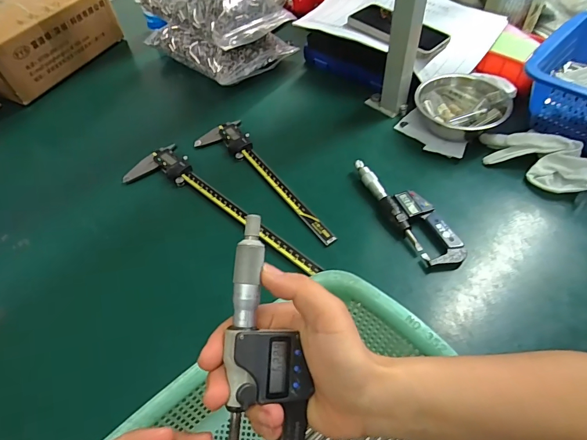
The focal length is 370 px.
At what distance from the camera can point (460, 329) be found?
0.38 meters

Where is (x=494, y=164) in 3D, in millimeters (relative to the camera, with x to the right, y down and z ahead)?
(277, -76, 507)

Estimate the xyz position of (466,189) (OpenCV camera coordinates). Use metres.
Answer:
(0.229, -0.040, 0.488)

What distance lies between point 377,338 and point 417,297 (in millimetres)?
79

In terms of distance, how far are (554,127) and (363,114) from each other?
27.2 cm

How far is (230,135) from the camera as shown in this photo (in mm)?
578

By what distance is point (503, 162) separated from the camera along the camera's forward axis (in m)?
0.50

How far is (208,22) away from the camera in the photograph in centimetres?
59.9

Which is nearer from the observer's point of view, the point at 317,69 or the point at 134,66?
the point at 317,69

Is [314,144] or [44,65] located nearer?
[314,144]

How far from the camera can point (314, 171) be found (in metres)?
0.54

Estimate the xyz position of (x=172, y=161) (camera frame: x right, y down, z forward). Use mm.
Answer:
(-177, -86, 551)

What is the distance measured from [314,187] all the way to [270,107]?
0.20 meters

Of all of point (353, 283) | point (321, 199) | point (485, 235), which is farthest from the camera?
point (321, 199)

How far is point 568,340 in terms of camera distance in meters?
0.37

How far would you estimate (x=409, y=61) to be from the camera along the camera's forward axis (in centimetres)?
53.0

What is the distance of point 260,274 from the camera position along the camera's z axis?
228mm

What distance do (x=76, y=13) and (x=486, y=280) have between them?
83.9 centimetres

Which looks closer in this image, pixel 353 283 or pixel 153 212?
pixel 353 283

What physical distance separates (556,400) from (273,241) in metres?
0.31

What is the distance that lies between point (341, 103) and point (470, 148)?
222 mm

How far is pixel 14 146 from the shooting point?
0.67 m

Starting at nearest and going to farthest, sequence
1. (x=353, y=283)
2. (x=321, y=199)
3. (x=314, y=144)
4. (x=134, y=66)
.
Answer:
1. (x=353, y=283)
2. (x=321, y=199)
3. (x=314, y=144)
4. (x=134, y=66)
